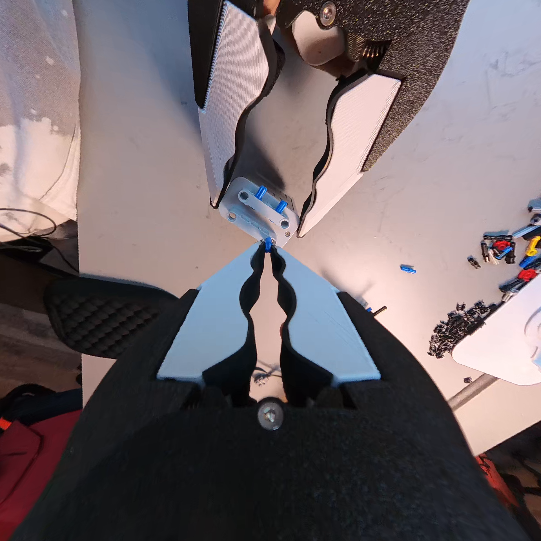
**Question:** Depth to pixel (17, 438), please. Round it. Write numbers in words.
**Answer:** Seventy centimetres.

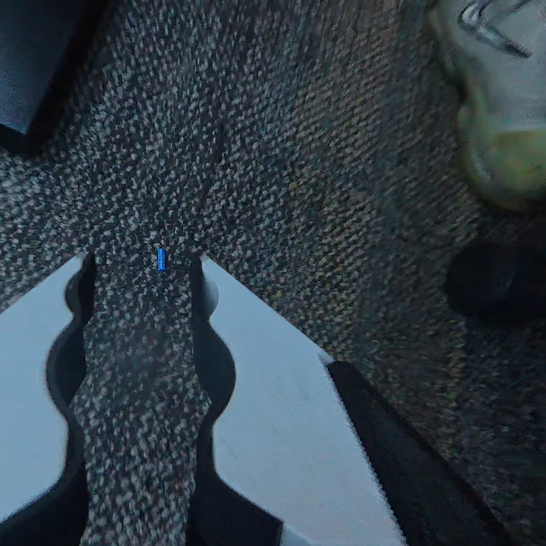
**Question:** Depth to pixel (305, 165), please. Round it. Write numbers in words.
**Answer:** Forty-two centimetres.

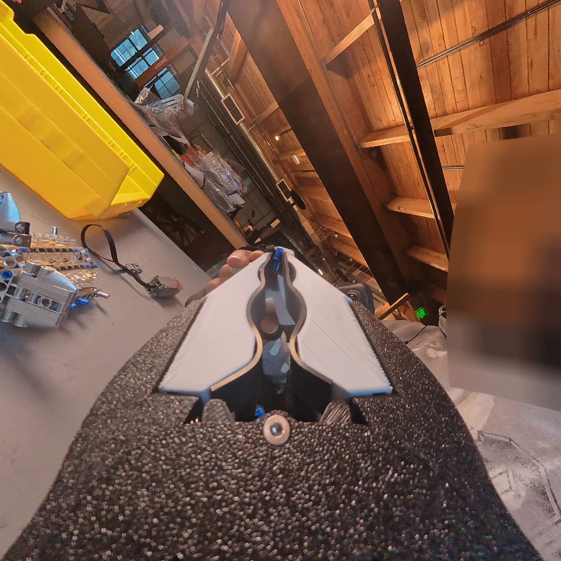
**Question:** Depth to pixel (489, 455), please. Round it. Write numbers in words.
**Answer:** Twenty-three centimetres.

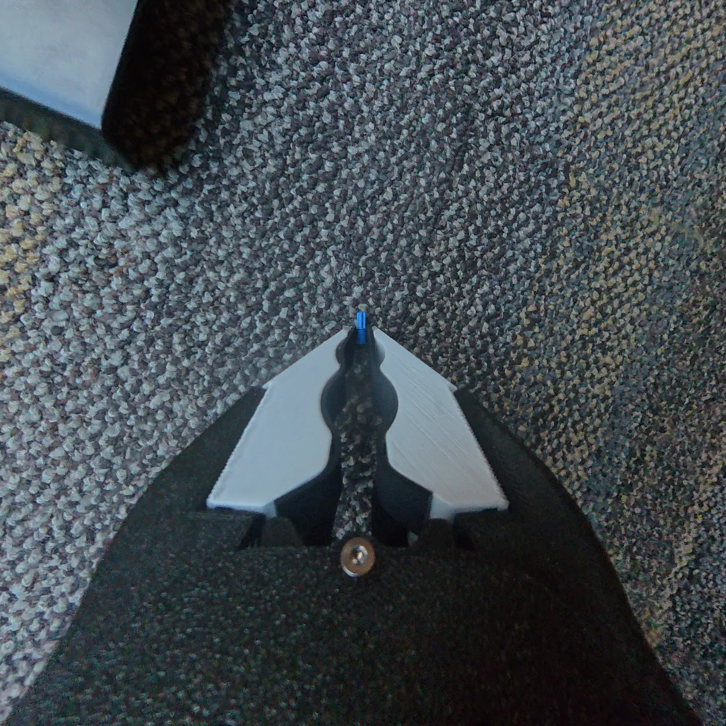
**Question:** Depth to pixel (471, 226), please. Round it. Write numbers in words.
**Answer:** Sixteen centimetres.

